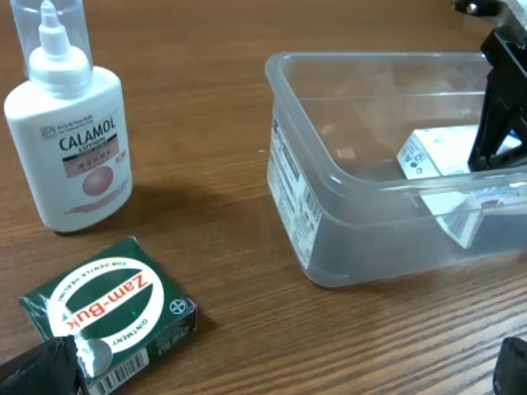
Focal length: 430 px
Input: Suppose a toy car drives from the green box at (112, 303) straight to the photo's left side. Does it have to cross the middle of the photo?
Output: no
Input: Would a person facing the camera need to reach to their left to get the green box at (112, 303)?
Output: no
